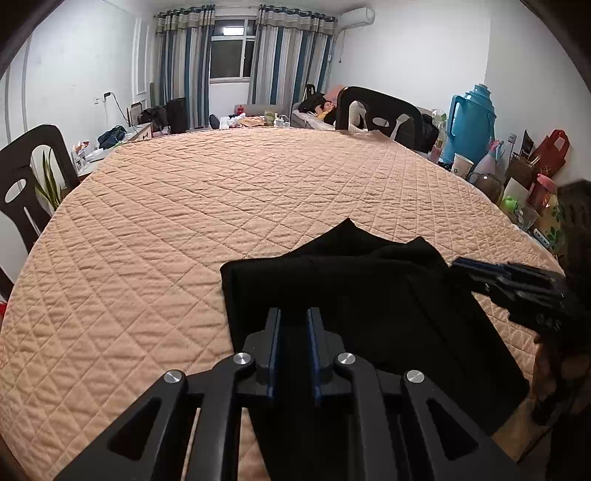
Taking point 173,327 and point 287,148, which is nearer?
point 173,327

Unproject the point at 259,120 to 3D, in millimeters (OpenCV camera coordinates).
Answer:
(-257, -1069, 1574)

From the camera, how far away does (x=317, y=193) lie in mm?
306

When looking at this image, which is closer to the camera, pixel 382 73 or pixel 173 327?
pixel 173 327

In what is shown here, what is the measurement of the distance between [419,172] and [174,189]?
1.749 ft

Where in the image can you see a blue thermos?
[469, 126]

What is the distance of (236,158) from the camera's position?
15.02 inches

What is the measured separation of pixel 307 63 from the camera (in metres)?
3.103

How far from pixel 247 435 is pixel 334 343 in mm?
80

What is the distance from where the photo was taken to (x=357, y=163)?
0.430m

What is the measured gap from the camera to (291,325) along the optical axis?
13.0cm

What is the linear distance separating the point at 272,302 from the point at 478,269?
154 mm

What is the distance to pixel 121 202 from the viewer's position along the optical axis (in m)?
0.250

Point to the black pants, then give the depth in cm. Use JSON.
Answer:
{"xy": [369, 296], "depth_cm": 14.1}

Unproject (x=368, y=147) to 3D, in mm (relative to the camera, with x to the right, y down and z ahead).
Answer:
(213, -296, 556)

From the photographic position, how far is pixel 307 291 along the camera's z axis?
0.133 m

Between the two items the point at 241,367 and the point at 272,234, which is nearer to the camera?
the point at 241,367

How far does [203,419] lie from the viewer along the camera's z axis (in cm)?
4.6

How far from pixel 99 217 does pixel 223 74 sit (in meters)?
4.286

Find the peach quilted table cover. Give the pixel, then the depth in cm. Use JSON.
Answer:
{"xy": [185, 222], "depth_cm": 23.0}
